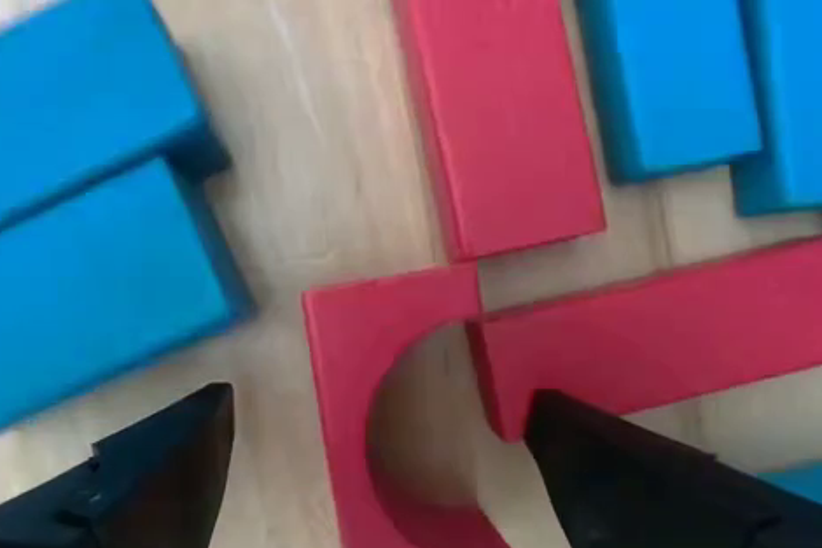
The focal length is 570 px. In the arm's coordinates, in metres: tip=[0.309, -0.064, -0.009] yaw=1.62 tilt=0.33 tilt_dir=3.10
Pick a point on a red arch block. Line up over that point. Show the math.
Red arch block: at (345, 417)
Going straight down, the gripper lands at: (392, 412)
Offset right in the image ≈ -0.011 m
Offset up in the image ≈ 0.004 m
Image right, in the arm's axes = (cos(yaw), sin(yaw)) = (cos(1.62), sin(1.62)) = (-0.049, 0.999)
Image up, in the arm's axes = (-sin(yaw), cos(yaw)) = (-0.999, -0.049)
Move = offset right · image right + offset up · image up = -0.011 · (-0.049, 0.999) + 0.004 · (-0.999, -0.049) = (-0.003, -0.011) m
New position = tip + move = (0.309, -0.064) + (-0.003, -0.011) = (0.306, -0.075) m
Distance to move = √((-0.003)² + (-0.011)²) = 0.011 m
Already lined up (within 0.02 m)? 0.011 < 0.02, so yes
